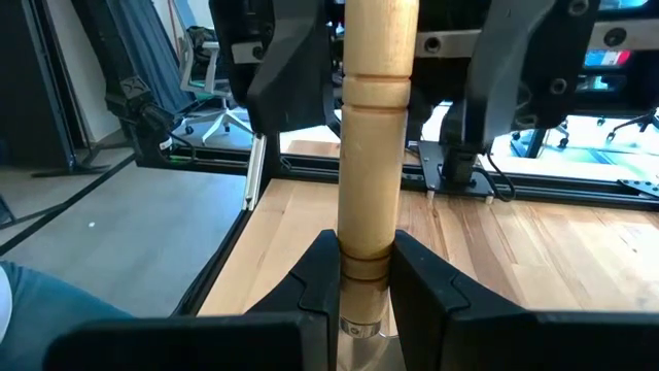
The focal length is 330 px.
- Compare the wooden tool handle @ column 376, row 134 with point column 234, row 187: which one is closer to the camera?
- the wooden tool handle @ column 376, row 134
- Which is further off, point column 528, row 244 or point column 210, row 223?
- point column 210, row 223
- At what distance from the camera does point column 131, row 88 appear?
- roughly 573 mm
